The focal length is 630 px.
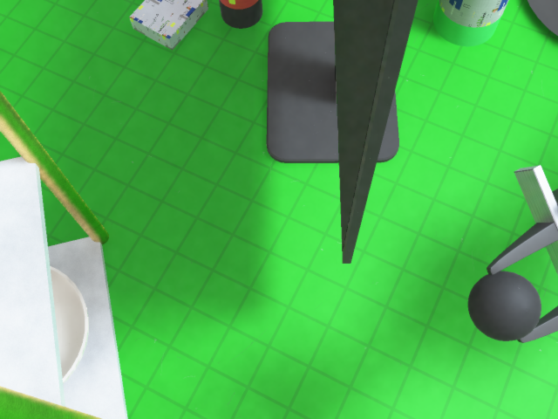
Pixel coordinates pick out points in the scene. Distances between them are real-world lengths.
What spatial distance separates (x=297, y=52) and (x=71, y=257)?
40.0cm

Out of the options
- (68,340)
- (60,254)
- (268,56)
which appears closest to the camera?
(68,340)

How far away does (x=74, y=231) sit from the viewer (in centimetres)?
77.3

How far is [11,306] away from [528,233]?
400 mm

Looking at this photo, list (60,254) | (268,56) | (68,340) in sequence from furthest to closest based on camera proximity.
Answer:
(268,56)
(60,254)
(68,340)

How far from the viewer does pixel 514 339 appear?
1.153ft

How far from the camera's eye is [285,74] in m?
0.845

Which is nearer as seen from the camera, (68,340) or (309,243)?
(68,340)

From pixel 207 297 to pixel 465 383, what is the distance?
0.999 ft

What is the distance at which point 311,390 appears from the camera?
0.692 metres

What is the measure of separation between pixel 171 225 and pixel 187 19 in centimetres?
29.9

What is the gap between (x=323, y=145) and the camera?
31.55 inches

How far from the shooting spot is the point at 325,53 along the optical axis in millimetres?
857

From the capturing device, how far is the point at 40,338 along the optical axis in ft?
1.658

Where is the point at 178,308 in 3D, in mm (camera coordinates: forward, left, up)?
(732, 117, -115)

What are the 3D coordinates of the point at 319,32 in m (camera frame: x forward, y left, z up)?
(0.872, -0.056, 0.245)

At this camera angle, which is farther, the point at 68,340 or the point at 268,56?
the point at 268,56

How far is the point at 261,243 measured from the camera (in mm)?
761

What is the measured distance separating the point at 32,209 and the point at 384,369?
405 millimetres

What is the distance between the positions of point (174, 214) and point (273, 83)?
0.726 ft

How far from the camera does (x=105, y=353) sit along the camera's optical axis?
704 mm

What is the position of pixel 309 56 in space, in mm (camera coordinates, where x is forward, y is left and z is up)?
(856, -42, 208)

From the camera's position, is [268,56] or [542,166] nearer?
[542,166]
